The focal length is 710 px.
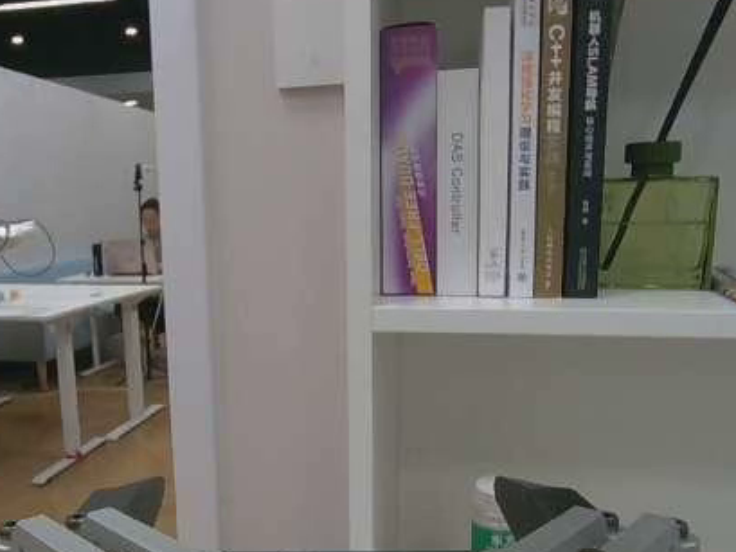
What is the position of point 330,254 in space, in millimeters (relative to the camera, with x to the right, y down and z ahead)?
(-42, -23, 764)

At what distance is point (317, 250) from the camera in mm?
766

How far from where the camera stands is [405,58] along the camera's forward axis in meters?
0.548

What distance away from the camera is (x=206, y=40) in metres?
0.758

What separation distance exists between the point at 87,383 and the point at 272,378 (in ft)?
12.883

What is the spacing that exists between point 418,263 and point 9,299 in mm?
3122

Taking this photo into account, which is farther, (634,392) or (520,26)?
(634,392)

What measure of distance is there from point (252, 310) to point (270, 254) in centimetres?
6.6

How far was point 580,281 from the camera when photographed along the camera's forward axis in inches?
21.38

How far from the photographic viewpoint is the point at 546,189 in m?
0.540

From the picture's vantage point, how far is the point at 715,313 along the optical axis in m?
0.485

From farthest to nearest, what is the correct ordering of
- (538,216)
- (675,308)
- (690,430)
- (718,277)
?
(690,430) → (718,277) → (538,216) → (675,308)

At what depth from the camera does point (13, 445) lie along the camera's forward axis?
3.215 meters

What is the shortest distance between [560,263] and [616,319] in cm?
6.9

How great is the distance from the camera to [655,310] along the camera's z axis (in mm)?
496

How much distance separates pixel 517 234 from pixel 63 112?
5.589 m

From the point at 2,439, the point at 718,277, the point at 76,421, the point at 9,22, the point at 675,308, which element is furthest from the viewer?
the point at 9,22

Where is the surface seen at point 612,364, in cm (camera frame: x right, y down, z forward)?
(24.4, 9.0, 73.2)

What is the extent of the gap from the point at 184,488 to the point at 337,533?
18.7 cm

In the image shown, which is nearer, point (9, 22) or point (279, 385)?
point (279, 385)

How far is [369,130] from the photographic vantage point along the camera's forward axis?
1.636 feet

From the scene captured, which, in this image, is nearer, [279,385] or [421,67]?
[421,67]

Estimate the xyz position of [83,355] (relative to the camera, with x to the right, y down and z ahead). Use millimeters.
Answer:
(-1971, 545, 4689)
